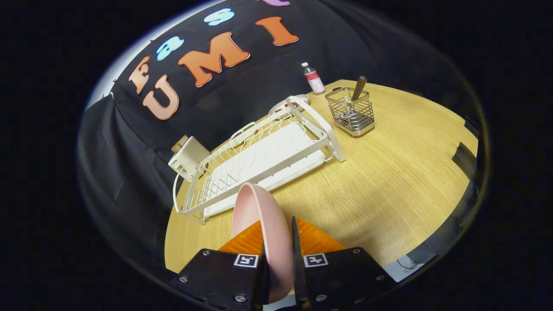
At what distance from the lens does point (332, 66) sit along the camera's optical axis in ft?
1.915

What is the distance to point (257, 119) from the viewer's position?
758 mm

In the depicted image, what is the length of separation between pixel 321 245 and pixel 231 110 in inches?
31.00

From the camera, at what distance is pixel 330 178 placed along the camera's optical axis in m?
0.245

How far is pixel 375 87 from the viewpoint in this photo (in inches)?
16.27

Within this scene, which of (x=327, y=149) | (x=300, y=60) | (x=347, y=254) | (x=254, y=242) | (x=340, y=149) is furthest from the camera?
(x=300, y=60)

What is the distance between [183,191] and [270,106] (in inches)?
27.16

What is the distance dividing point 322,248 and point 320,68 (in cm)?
85.7

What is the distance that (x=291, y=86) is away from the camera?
2.139ft

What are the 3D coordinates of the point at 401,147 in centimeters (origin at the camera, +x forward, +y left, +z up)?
(19.7, -23.3, 3.0)

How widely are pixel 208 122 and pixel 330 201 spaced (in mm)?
787

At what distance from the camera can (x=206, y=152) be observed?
24.49 inches

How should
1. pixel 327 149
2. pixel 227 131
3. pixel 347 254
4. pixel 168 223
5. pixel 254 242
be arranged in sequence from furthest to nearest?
pixel 227 131
pixel 168 223
pixel 327 149
pixel 254 242
pixel 347 254

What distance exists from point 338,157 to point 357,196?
9.1 cm

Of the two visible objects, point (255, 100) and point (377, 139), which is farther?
point (255, 100)

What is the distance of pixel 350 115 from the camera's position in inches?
9.90

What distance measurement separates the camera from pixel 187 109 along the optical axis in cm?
63.6

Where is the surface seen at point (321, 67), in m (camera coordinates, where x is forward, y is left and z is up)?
(0.588, -0.225, 0.596)

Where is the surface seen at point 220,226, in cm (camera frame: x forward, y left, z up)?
(28.5, 14.2, -17.8)

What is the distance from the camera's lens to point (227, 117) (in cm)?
72.2

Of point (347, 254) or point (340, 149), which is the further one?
point (340, 149)

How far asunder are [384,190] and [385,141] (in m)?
0.130

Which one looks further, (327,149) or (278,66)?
(278,66)
